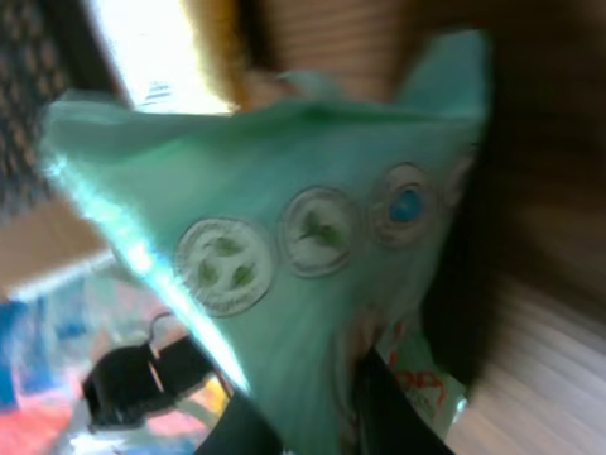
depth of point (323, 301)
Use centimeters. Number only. 6.7
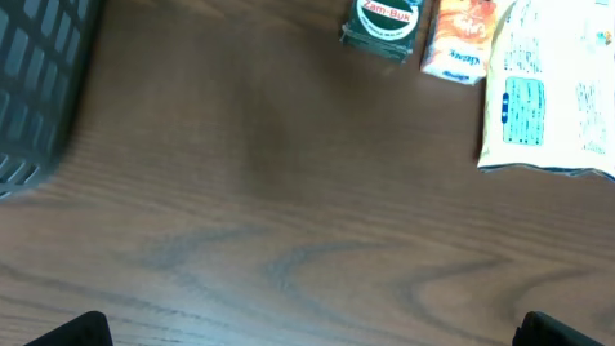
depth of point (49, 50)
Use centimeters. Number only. 26.9
